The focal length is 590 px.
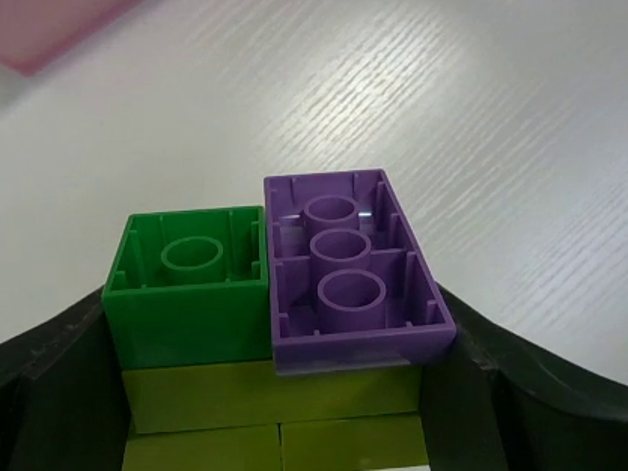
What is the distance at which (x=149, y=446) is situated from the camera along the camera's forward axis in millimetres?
128

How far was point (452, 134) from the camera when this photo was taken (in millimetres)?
258

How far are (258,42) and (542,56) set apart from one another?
0.126m

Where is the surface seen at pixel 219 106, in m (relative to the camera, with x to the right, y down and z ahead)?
(-0.041, -0.056, 0.253)

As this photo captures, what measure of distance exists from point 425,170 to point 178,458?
16.9 cm

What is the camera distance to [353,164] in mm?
257

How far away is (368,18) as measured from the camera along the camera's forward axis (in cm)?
25.4

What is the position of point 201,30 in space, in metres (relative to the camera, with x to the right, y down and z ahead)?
(-0.049, -0.089, 0.251)

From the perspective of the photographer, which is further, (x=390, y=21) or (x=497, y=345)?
(x=390, y=21)

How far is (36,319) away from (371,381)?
7.25 inches

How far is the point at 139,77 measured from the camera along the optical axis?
0.250 m

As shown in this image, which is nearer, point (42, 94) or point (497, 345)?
point (497, 345)

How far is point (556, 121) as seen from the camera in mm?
260

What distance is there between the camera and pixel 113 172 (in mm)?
252

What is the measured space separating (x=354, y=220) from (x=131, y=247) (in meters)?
0.048

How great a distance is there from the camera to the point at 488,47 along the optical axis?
25.7 cm

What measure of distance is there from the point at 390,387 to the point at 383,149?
0.150 meters

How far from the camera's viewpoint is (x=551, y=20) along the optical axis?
25.8 cm

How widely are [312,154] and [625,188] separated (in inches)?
5.54

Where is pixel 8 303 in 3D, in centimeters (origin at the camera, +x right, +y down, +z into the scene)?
(-13.2, 2.9, 25.2)

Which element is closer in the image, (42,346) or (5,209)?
(42,346)
